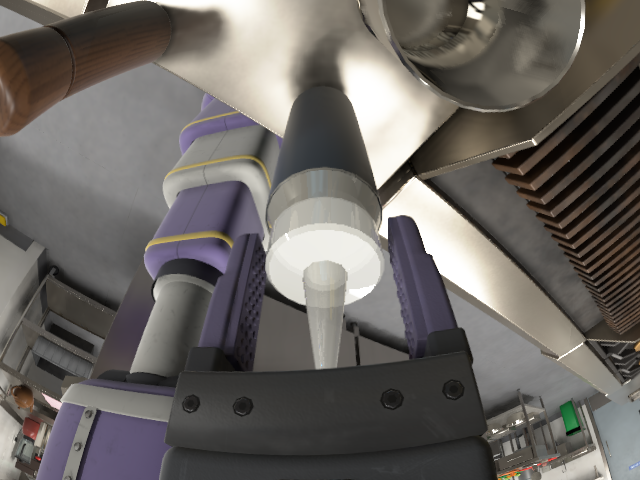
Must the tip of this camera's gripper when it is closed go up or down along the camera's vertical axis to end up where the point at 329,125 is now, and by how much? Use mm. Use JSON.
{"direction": "up", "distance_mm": 58}

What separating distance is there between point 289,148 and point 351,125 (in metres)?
0.044

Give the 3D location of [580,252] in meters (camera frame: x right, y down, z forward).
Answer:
(0.291, 0.014, 0.285)

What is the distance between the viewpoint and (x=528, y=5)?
121 millimetres

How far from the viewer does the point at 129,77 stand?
100.1cm

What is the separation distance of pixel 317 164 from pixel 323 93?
10.6 centimetres

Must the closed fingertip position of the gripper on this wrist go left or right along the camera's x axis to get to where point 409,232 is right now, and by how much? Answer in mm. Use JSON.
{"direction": "right", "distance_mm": 30}

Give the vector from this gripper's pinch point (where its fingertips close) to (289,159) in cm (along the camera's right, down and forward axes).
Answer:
(-1.5, -3.5, 0.9)

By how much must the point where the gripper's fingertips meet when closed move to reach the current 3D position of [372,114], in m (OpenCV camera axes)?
(0.042, -0.105, 0.126)

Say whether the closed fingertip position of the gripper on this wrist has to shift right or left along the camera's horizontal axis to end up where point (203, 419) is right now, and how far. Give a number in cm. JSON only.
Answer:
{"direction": "left", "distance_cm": 2.7}

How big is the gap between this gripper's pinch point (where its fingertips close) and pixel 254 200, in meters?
0.450

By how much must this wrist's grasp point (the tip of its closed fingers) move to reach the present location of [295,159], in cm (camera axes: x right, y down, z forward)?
(-1.2, -3.4, 0.4)

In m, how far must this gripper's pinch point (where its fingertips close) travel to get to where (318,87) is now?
0.142

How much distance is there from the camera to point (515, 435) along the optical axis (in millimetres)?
4461

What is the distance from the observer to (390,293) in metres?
1.793

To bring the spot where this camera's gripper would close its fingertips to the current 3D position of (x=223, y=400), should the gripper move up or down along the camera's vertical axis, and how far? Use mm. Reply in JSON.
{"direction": "down", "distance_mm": 35}

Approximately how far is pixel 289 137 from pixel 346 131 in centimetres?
2.9

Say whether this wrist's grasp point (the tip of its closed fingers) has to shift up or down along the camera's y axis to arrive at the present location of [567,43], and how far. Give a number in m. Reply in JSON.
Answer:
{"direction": "up", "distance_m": 0.093}

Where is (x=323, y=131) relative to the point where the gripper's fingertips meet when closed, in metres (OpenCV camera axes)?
(0.000, -0.052, 0.020)

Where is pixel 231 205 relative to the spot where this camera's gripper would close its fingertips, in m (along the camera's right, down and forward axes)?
(-0.136, -0.053, 0.352)
